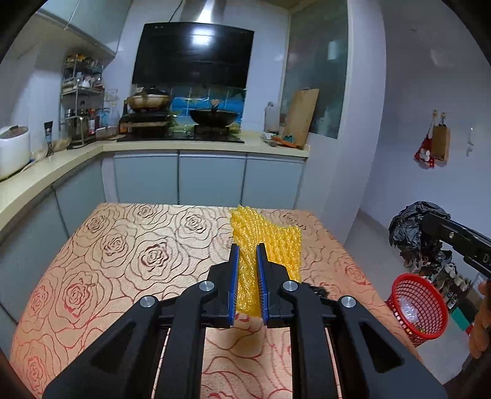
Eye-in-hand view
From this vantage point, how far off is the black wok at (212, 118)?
About 39.5 inches from the camera.
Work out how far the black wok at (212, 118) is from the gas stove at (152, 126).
About 13.7 inches.
